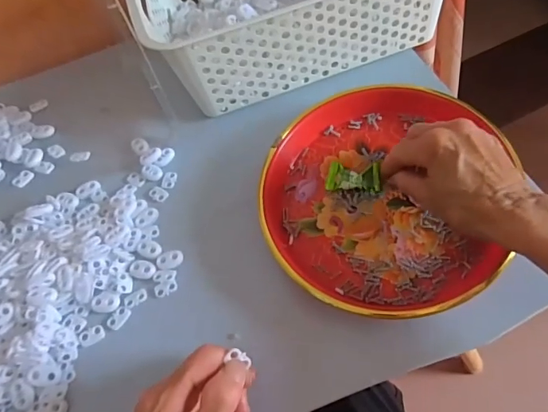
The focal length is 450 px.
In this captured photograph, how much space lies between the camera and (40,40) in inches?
24.83

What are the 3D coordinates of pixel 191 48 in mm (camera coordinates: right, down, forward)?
(-69, -136, 388)

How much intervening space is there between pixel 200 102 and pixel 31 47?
1.045 ft

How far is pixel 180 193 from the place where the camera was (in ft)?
1.464

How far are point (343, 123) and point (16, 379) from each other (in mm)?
341

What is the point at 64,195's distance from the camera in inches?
18.13

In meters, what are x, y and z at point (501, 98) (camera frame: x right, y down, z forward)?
(0.896, -0.423, 1.624)

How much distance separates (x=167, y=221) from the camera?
1.415ft

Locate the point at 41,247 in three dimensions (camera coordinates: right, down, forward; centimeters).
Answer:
(-19.9, 3.5, 42.6)

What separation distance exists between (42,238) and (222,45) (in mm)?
234

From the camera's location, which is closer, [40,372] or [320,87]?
[40,372]

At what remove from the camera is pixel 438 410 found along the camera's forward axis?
3.270 feet

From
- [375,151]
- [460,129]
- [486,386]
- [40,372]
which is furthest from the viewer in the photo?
[486,386]

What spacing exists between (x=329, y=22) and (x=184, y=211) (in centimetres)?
22.3

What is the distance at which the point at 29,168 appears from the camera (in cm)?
47.7

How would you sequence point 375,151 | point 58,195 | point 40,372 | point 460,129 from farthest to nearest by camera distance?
point 58,195 → point 375,151 → point 40,372 → point 460,129

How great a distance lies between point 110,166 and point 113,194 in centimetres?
3.1

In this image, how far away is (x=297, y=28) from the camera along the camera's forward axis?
401mm

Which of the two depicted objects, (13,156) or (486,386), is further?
(486,386)

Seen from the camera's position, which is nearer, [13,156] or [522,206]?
[522,206]

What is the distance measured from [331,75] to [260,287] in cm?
23.7

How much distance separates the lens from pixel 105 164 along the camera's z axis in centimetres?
46.9

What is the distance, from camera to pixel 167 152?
46.4 centimetres
